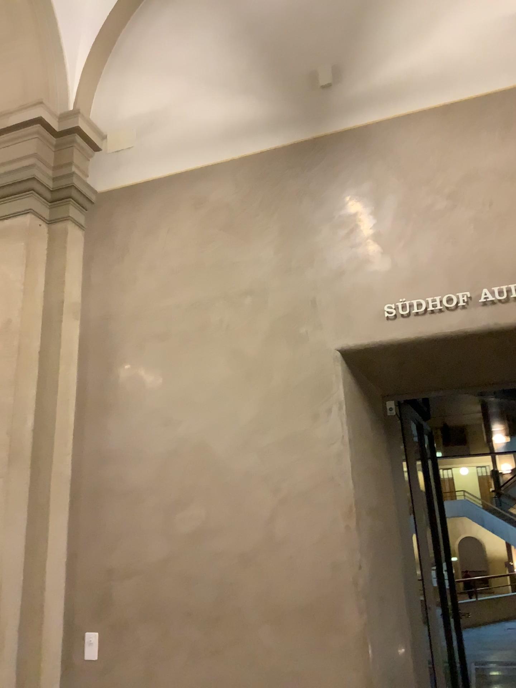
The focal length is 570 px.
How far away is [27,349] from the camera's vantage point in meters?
3.73

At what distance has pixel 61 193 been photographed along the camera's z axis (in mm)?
4137

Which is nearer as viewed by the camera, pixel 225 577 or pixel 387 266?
pixel 225 577

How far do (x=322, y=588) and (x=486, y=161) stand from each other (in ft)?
8.50

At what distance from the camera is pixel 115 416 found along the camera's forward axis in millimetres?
3717

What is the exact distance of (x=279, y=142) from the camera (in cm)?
392

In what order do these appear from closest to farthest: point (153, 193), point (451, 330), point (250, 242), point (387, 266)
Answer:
1. point (451, 330)
2. point (387, 266)
3. point (250, 242)
4. point (153, 193)

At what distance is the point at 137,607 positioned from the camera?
331 centimetres

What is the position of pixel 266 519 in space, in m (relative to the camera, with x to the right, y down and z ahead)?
(0.05, 1.02, 3.22)

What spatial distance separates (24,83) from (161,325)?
2.20m

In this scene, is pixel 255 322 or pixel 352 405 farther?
pixel 255 322

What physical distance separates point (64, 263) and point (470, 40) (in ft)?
10.0

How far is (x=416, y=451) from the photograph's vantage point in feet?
12.9

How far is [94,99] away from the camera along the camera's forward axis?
4688mm

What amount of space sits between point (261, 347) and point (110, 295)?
1.20 metres

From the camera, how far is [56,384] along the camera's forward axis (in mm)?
3787

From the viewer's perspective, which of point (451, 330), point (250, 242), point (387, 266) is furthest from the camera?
point (250, 242)

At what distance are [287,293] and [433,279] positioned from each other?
869 millimetres

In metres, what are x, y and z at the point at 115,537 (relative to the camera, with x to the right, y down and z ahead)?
(-0.86, 1.22, 3.47)

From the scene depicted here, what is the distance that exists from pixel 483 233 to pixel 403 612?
2249mm

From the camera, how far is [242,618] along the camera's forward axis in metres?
3.10

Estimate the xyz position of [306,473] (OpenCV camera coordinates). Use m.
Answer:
(0.28, 0.77, 3.21)

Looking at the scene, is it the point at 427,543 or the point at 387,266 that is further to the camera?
the point at 427,543
